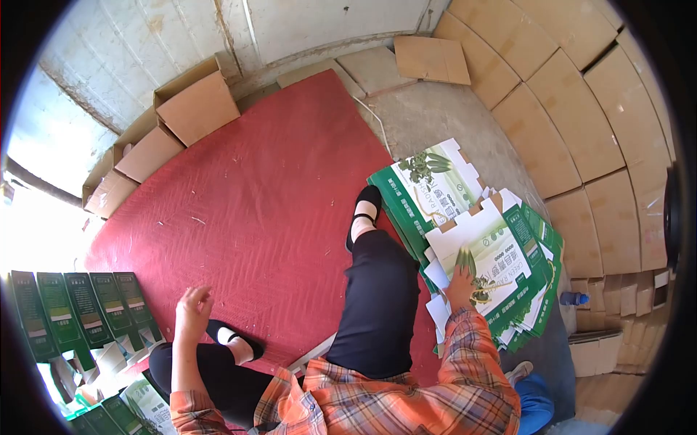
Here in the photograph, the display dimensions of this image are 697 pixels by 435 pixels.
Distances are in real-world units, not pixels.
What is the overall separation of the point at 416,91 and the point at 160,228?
4.261 feet

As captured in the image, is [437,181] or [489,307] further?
[437,181]

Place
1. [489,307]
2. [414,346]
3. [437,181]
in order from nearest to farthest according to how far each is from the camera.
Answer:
[489,307] < [414,346] < [437,181]

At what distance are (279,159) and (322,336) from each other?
65.1 centimetres

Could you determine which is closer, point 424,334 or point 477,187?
point 424,334

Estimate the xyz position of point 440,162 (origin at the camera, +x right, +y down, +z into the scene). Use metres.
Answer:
(0.394, -0.216, 0.816)

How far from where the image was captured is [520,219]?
0.71 m

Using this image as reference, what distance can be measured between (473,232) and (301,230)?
61.8 centimetres

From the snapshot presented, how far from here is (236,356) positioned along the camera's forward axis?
49.3 centimetres

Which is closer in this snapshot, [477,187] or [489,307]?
[489,307]

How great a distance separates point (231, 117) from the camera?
70.8 centimetres

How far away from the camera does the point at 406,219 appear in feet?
2.45

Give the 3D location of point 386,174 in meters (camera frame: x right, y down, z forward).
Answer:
(0.159, -0.152, 0.788)

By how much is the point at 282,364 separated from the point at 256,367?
10.9 cm

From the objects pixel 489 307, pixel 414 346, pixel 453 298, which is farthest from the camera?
pixel 414 346

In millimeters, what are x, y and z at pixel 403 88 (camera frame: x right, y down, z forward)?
(292, -614, 912)

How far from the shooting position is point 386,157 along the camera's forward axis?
813 mm

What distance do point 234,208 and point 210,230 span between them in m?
0.12

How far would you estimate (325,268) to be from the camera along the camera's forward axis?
2.383 feet

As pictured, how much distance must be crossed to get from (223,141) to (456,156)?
951mm

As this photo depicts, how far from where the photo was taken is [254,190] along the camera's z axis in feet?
2.48

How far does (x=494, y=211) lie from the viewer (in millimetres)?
730

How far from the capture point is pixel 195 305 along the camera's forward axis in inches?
12.98
